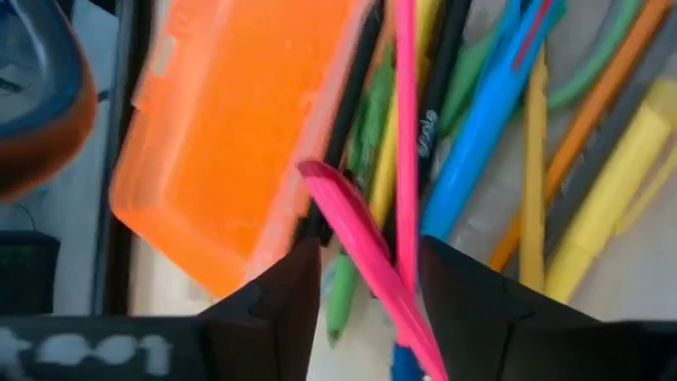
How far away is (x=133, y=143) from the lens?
8.97 inches

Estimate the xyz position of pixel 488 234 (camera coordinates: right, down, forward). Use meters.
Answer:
(0.059, 0.016, 0.136)

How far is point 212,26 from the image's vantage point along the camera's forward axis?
0.23 metres

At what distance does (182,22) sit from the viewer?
0.739ft

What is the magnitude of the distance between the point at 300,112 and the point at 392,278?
4.35 inches

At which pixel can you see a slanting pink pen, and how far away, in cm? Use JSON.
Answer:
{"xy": [365, 265], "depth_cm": 13.2}

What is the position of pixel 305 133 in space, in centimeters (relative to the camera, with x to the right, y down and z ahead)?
(-1.6, -2.7, 15.3)

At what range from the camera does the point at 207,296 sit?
0.22 m

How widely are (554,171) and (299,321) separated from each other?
10.3cm

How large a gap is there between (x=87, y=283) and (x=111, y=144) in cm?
11.0

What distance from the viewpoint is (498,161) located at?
13.8 centimetres

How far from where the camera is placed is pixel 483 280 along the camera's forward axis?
0.07m

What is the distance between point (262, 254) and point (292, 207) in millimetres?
26

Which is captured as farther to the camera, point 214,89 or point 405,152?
point 214,89

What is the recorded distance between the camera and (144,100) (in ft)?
0.75

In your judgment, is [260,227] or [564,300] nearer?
[564,300]

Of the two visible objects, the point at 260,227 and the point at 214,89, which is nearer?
the point at 260,227

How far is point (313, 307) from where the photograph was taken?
3.47 inches
